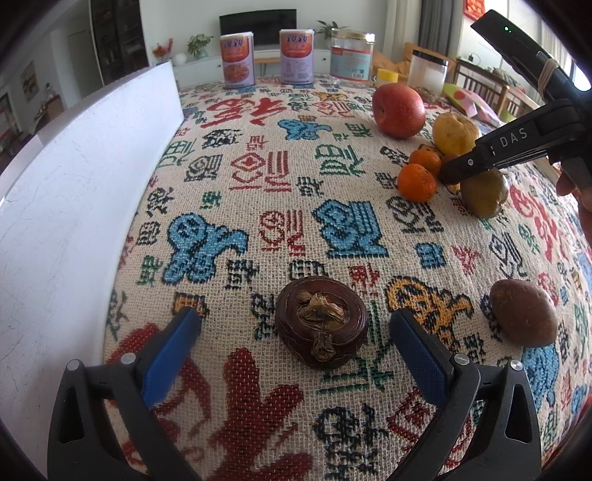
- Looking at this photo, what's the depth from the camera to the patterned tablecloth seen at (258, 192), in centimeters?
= 16.9
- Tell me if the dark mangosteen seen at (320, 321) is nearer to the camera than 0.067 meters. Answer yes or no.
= No
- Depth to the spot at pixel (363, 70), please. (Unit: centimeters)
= 33.8
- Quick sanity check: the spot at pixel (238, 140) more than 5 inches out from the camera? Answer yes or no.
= Yes
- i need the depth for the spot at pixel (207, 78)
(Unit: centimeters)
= 203.1
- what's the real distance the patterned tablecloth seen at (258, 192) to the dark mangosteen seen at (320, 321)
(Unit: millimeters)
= 113
